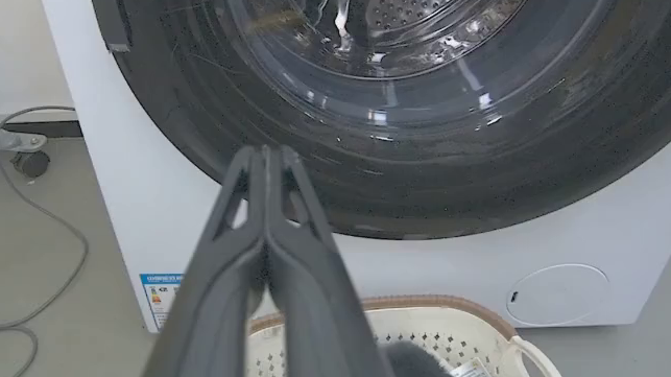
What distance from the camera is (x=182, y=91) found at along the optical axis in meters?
0.417

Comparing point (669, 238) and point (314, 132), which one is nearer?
point (314, 132)

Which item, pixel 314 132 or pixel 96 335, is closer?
pixel 314 132

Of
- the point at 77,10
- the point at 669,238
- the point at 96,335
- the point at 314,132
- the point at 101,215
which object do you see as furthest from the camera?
the point at 101,215

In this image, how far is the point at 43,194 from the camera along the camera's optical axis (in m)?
0.951

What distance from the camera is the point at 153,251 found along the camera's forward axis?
1.876 ft

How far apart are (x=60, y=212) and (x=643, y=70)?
0.916 meters

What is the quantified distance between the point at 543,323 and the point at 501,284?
101mm

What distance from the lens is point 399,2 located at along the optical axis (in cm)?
45.6

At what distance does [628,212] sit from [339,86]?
330 mm

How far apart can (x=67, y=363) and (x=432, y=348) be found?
477 mm

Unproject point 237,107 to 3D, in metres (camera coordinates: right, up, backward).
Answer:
(-0.088, 0.071, -0.439)

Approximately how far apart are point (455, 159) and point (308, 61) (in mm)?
161

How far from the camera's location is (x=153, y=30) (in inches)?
15.09

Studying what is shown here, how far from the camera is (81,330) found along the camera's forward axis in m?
0.714

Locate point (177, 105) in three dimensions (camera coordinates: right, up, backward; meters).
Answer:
(-0.137, 0.070, -0.423)

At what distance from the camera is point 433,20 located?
1.527ft

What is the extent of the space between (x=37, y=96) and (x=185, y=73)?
80.5 cm

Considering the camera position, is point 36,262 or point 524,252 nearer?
point 524,252

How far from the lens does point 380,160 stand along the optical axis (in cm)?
47.5

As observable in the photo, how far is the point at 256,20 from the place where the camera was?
17.10 inches

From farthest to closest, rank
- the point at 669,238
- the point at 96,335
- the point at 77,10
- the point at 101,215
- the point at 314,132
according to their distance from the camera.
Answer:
the point at 101,215, the point at 96,335, the point at 669,238, the point at 314,132, the point at 77,10

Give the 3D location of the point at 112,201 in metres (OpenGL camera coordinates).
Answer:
(-0.238, -0.015, -0.523)
